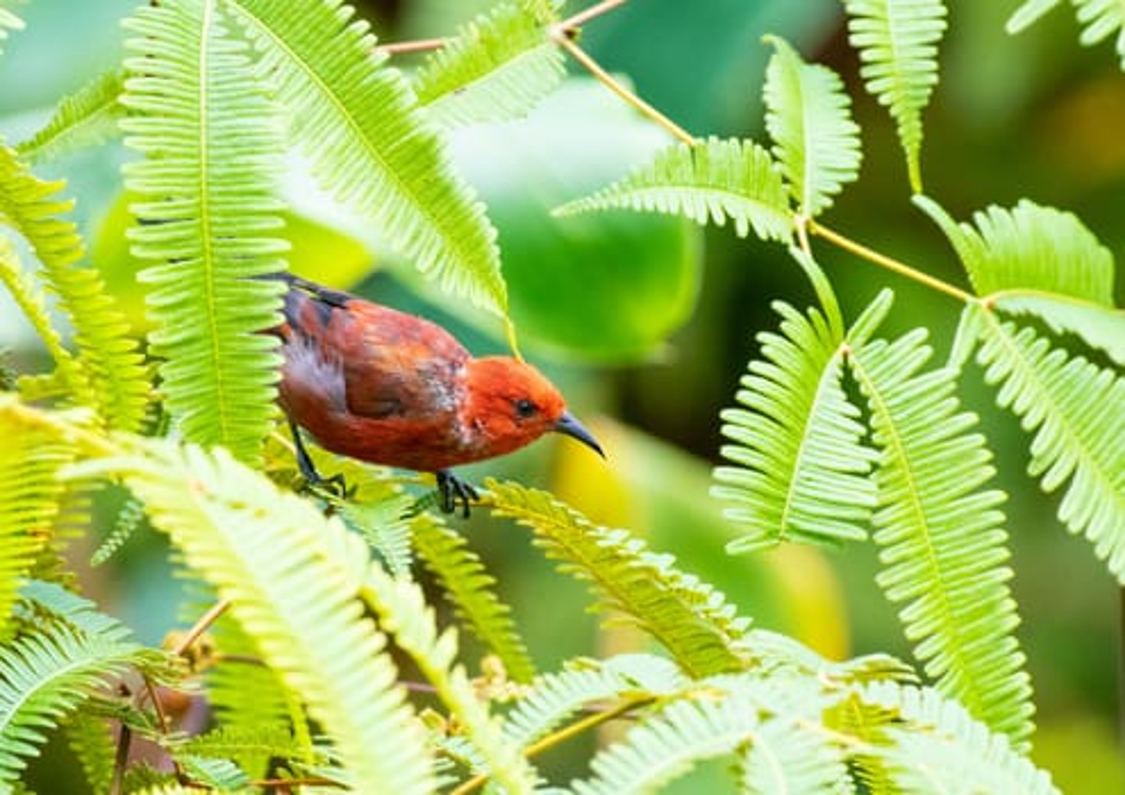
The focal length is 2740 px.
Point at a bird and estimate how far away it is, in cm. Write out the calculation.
Location: (405, 391)
Opposite edges: (273, 332), (603, 455)
Size in pixels = √((603 - 273)² + (455 - 332)²) = 352 px
True size ≈ 9.7 cm
Distance = focal length · true size / size in pixels = 2740 · 9.7 / 352 = 75.5 cm
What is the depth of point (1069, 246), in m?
0.64
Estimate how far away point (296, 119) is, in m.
0.56
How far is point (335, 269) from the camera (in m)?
0.96
